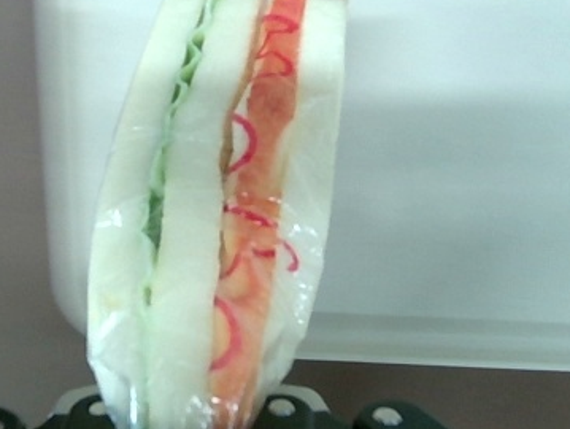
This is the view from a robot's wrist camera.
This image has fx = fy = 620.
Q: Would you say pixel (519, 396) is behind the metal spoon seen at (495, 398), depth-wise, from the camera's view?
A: The camera can't see the metal spoon from here.
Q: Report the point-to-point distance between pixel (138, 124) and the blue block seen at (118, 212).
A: No blue block in view, so I can't say.
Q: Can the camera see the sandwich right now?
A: yes
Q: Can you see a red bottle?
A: no
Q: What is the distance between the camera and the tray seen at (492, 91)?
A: 254mm
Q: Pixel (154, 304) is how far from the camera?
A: 106mm
